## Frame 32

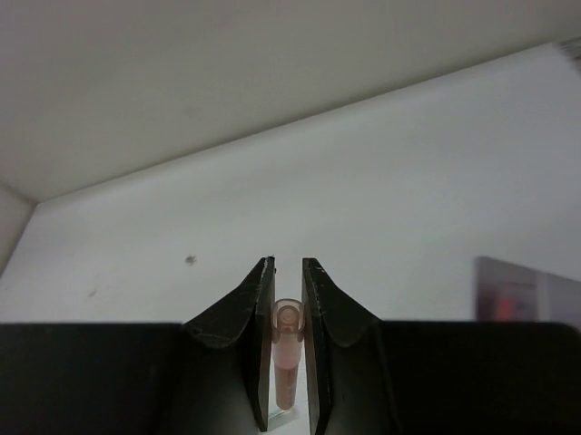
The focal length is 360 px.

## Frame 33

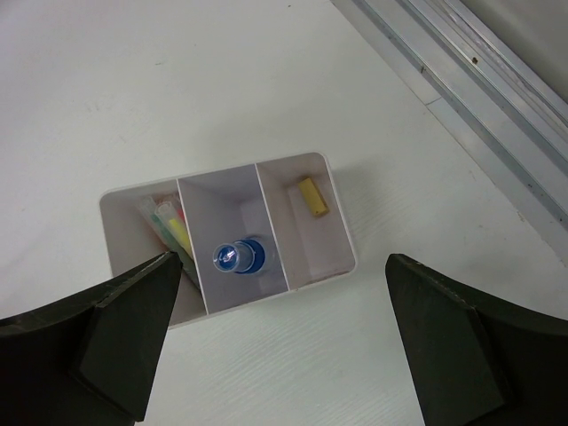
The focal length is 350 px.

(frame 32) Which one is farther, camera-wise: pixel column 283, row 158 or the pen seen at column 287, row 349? Pixel column 283, row 158 is the farther one.
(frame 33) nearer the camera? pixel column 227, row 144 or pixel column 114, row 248 Pixel column 114, row 248 is in front.
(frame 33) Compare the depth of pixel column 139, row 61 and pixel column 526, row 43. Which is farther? Pixel column 139, row 61 sits farther back.
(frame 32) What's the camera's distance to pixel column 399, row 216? 473 mm from the camera.
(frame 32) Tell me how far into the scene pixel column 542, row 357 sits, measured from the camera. The depth is 31 mm.
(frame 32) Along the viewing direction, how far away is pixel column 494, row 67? Approximately 559 mm.
